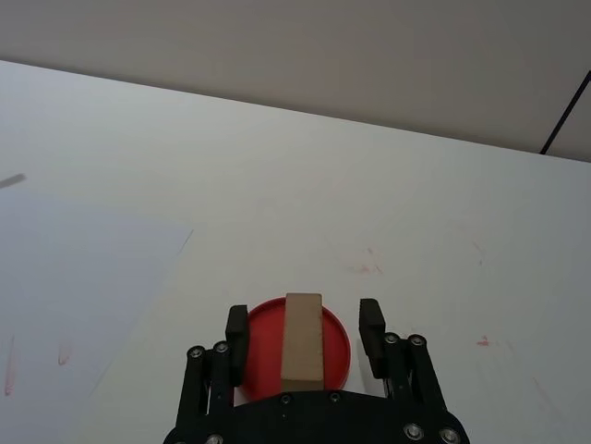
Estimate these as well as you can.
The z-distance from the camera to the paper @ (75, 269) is 23.4 cm.
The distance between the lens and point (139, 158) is 32.1 cm.
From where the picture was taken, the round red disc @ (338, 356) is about 19.2 cm away.
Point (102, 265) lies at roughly 23.7 cm from the camera.
